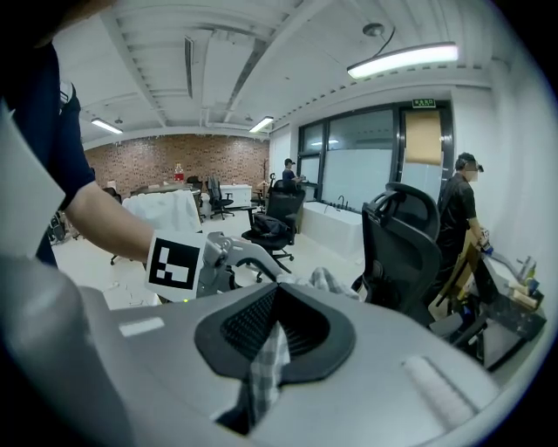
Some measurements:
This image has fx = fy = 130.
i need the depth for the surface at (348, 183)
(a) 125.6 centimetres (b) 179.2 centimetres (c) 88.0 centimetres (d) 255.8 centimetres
d
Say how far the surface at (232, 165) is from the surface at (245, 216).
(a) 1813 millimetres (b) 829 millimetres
a
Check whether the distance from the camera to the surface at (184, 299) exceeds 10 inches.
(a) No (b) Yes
a
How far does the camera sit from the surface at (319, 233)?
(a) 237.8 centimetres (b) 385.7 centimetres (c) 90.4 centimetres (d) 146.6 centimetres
a
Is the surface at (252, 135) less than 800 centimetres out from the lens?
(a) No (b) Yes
b
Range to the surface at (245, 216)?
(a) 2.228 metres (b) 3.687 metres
b
